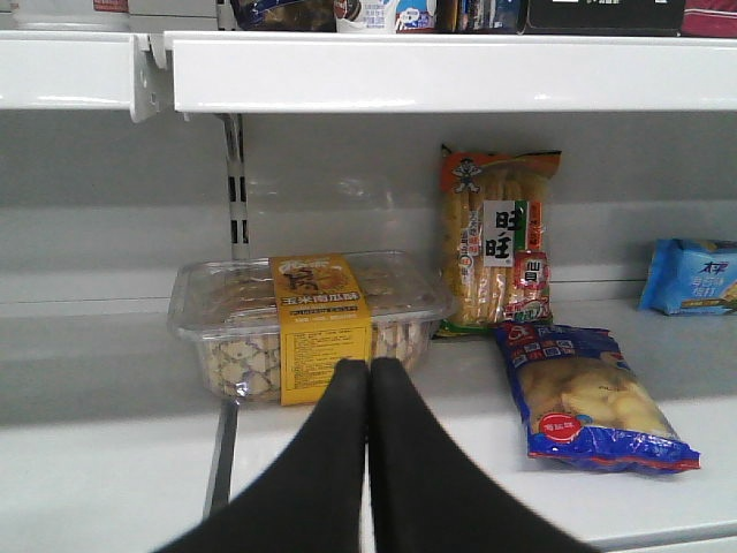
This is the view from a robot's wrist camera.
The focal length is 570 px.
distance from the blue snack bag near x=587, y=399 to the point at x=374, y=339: 17 cm
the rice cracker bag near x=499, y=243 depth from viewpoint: 61 cm
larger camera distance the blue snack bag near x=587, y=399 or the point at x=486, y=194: the point at x=486, y=194
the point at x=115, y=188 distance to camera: 61 cm
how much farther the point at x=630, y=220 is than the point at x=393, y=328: 23 cm
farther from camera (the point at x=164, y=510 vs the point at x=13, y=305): the point at x=13, y=305
